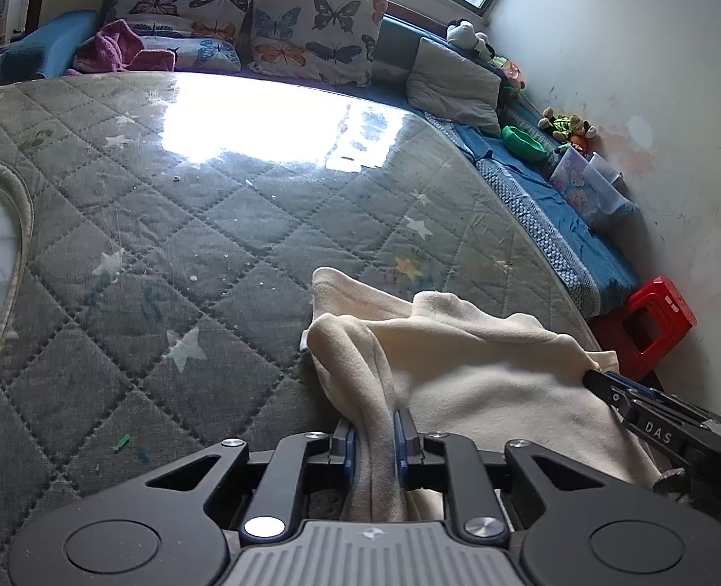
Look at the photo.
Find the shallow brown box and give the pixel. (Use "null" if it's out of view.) null
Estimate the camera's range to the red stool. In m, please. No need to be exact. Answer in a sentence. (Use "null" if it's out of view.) The red stool lies at roughly 1.4 metres from the camera.
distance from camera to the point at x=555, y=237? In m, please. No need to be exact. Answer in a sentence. The point at x=555, y=237 appears at a camera distance of 1.3 metres.
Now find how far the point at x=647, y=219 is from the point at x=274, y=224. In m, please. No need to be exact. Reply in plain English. Straight-line distance, the point at x=274, y=224 to the point at x=647, y=219: 2.1 metres.
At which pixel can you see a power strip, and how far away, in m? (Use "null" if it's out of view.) null
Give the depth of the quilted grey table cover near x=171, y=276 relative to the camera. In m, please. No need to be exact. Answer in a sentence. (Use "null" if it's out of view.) The distance between the lens and the quilted grey table cover near x=171, y=276 is 0.2 metres.
